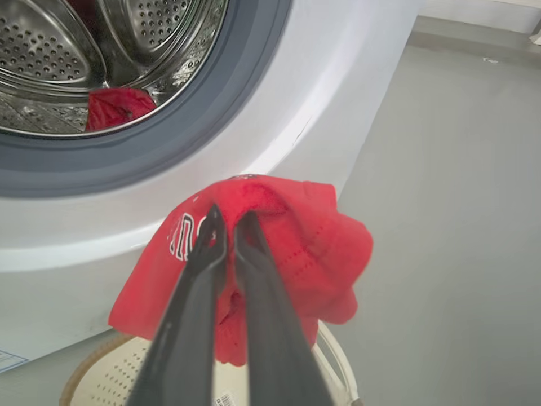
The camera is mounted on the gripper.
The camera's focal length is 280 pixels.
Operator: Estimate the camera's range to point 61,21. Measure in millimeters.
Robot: 413 millimeters.
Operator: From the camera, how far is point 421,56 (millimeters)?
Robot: 1265 millimeters.
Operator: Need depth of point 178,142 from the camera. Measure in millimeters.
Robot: 253 millimeters.
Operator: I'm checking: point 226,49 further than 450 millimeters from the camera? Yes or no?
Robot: No.
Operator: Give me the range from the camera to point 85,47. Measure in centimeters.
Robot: 45.8 centimeters.
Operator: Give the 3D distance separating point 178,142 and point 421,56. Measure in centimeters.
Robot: 138.8 centimeters.
